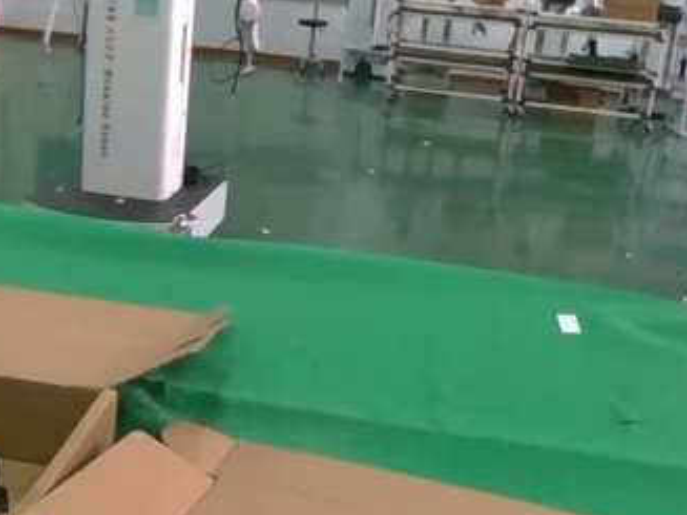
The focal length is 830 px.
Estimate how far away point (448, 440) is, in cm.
51.8
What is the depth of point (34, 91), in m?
5.444
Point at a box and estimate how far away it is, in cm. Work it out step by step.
Pixel: (631, 5)
Opposite edges: (604, 5), (658, 5)
Apparent size = 658 - 604 = 54 px
Real size ≈ 36.0 cm
Distance from the camera = focal length × real size / apparent size = 830 × 36.0 / 54 = 553.3 cm
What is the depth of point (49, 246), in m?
0.786
